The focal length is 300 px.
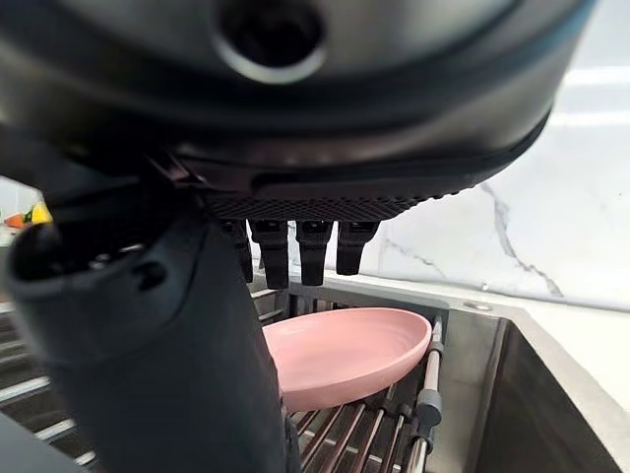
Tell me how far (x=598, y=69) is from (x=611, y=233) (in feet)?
0.68

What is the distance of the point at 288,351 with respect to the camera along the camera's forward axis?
1.043 feet

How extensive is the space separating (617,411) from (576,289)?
317 mm

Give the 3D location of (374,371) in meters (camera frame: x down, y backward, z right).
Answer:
(0.081, -0.194, 0.040)

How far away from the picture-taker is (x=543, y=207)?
0.41 meters

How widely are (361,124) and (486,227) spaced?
1.515 ft

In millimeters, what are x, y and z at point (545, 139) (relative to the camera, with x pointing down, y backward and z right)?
(-144, -397, 311)

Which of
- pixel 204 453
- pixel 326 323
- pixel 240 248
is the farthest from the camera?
pixel 326 323

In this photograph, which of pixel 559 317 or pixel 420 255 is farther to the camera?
pixel 420 255

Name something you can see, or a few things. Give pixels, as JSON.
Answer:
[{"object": "pink plate", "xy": [345, 353]}]

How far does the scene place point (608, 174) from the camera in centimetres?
37.4

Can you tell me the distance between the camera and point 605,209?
0.38 meters

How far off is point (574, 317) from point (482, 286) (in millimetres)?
110

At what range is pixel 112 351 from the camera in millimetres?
49

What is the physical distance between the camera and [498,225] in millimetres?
432

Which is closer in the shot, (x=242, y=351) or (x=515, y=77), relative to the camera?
(x=515, y=77)

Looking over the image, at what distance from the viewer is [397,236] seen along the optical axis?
49.6cm

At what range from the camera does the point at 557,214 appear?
40.1cm
